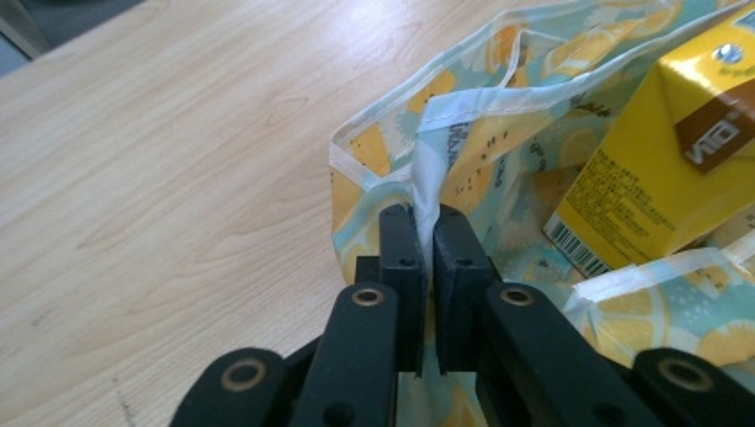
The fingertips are 3.1 inches off the table.
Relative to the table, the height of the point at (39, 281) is 0.0 inches.
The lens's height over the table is 7.2 inches.
